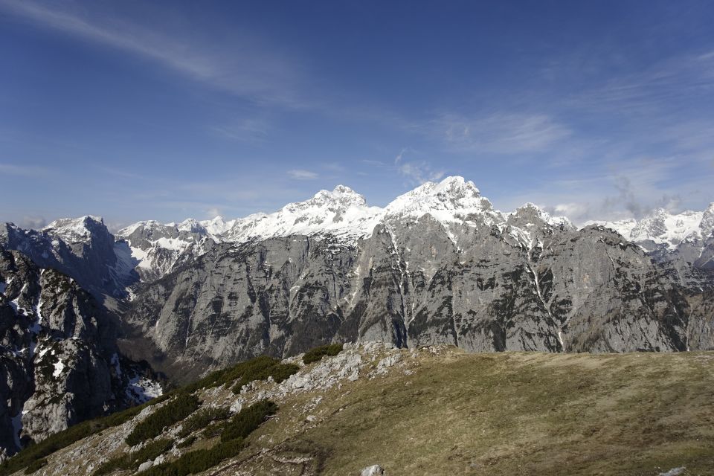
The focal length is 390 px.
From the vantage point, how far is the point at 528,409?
25.8 metres

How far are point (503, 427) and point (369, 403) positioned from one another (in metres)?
12.1

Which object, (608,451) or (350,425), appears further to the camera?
(350,425)

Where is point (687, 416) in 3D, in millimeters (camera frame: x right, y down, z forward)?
(17843, 9614, 20859)

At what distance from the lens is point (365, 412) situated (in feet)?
103

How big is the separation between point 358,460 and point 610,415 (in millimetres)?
15316

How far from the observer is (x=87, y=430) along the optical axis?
179ft

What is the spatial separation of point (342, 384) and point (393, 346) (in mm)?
11353

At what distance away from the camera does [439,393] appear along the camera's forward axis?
31500 mm

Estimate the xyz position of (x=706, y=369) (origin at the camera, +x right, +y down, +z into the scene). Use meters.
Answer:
(23.31, 8.76, 25.80)

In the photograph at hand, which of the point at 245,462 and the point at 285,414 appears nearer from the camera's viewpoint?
the point at 245,462

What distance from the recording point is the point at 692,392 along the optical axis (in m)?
23.2

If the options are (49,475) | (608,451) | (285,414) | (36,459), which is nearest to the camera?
(608,451)

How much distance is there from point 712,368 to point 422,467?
20.8m

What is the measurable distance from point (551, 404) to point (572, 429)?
3.73m

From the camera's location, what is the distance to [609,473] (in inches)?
674

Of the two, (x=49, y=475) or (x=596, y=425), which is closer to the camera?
(x=596, y=425)

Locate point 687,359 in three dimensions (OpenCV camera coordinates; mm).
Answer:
(24031, 8839, 28094)

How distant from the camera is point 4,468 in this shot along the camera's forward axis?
5094cm

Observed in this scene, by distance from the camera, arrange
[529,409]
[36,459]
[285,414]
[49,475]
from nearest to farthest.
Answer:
[529,409]
[285,414]
[49,475]
[36,459]

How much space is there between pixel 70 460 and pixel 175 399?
38.4 ft

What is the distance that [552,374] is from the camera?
30.9 m

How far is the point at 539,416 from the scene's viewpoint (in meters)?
24.4
